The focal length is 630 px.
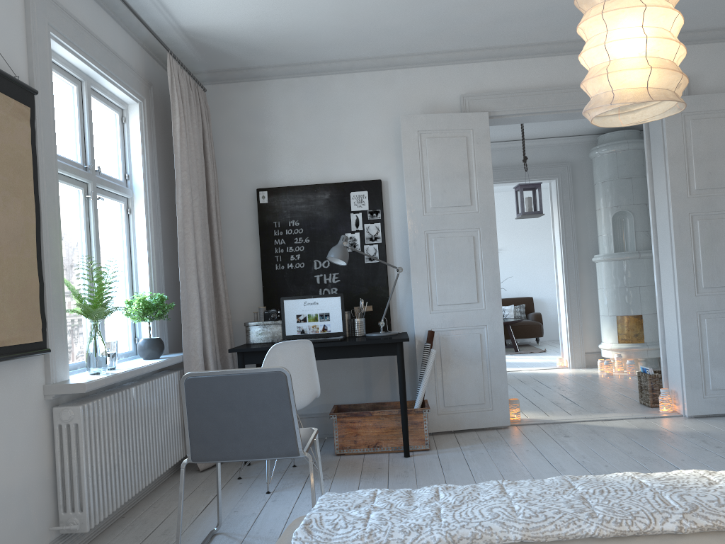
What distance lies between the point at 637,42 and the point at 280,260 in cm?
319

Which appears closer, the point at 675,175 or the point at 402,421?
the point at 402,421

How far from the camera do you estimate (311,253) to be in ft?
15.5

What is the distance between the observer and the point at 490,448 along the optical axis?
13.4ft

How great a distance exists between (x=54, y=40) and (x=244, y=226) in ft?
6.73

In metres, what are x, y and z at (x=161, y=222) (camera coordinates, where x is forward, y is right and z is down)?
(4.14, -1.33, -0.40)

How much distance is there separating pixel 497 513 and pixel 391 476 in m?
2.48

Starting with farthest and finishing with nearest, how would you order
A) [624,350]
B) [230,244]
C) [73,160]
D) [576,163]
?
1. [576,163]
2. [624,350]
3. [230,244]
4. [73,160]

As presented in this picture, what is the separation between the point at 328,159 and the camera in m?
4.79

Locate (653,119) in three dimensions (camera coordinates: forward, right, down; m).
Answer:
(2.22, 1.03, -0.58)

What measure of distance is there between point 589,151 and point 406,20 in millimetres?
4374

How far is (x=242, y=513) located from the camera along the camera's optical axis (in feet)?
10.3

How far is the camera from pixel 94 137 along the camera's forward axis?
3.59 meters

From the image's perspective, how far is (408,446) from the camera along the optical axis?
400 centimetres

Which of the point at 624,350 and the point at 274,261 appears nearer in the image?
the point at 274,261

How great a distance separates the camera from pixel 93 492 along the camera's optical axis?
278 centimetres

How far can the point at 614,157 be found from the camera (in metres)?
7.15

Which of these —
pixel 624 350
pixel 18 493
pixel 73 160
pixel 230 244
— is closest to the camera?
pixel 18 493

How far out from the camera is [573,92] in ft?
15.3

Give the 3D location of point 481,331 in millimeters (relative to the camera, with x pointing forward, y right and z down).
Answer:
(4623, 879, 350)

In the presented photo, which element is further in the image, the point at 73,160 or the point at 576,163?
the point at 576,163

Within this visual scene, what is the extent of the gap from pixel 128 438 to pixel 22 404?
735 millimetres

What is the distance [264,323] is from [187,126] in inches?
55.9
